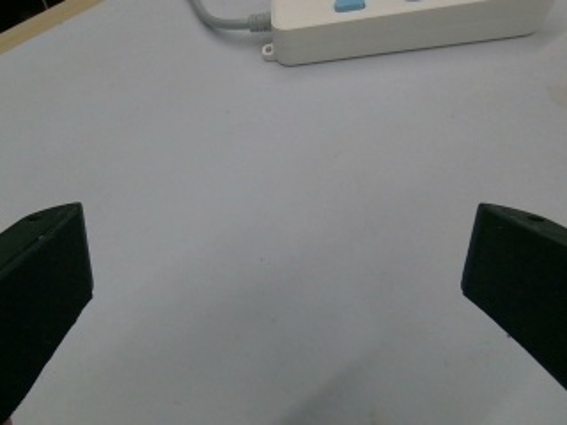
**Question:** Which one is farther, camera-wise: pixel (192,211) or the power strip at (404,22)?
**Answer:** power strip at (404,22)

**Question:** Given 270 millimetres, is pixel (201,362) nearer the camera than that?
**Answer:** yes

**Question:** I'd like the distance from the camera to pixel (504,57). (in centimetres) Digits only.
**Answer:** 24.3

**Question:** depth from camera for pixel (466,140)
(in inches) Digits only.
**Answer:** 8.3

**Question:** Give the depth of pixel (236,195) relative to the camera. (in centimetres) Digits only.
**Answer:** 20.8

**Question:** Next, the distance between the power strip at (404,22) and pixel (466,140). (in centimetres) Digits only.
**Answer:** 8.8

